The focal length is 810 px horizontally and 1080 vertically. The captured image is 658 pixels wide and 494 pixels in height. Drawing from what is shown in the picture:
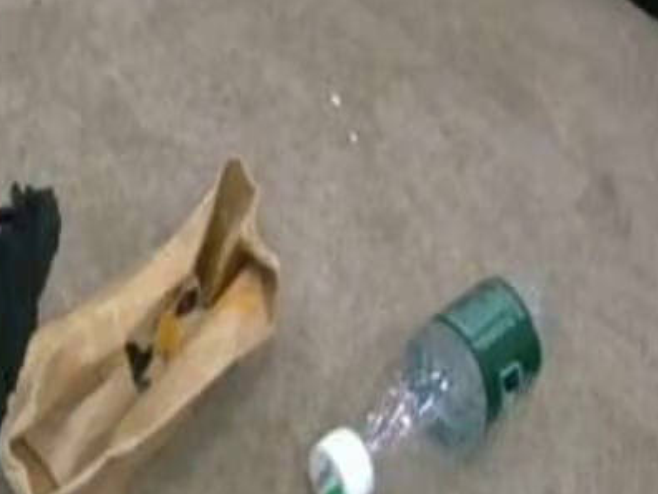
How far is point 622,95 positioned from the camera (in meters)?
0.835

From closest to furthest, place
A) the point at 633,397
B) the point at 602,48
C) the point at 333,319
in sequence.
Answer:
the point at 333,319, the point at 633,397, the point at 602,48

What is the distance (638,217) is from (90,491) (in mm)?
543

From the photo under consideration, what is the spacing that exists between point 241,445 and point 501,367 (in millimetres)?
148

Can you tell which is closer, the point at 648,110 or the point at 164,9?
the point at 164,9

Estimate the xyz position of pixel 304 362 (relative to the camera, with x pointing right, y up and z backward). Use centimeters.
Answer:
(-1.5, -5.1, -47.8)

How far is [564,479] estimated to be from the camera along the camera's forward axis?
0.508 m

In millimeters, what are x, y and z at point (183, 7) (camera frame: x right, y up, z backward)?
(-114, 140, -624)

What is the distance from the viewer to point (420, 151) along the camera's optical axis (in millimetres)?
641

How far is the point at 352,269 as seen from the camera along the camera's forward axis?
537 millimetres

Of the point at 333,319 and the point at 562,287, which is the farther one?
the point at 562,287

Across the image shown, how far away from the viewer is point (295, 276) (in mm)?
514

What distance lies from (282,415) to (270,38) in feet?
0.914

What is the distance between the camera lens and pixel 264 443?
0.435 meters

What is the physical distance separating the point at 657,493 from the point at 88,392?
374mm

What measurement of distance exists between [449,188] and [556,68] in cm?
24.5

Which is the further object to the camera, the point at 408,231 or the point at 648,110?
the point at 648,110

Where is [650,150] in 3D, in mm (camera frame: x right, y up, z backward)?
(317, 72, -795)

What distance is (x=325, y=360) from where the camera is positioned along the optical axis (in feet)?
1.590

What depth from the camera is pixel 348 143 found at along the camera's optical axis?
0.611 m

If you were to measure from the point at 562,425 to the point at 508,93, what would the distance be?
11.46 inches

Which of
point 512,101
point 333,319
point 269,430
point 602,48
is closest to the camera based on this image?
point 269,430

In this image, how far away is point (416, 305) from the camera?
54.3 cm
